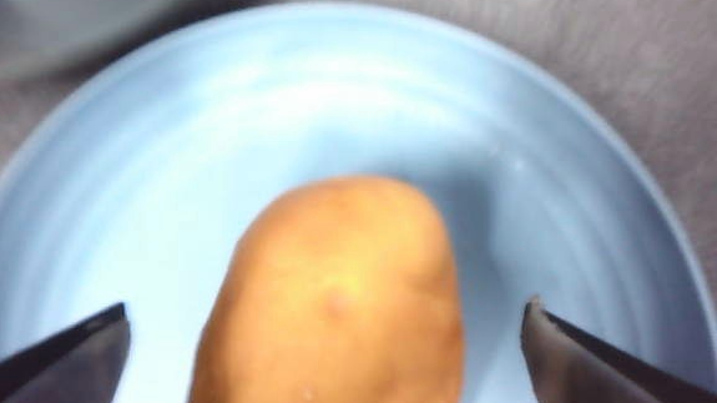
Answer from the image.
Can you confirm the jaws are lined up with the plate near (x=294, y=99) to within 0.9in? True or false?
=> False
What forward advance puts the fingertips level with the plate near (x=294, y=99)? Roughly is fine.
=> Close to 6cm.
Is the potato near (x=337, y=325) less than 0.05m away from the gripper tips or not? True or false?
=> True
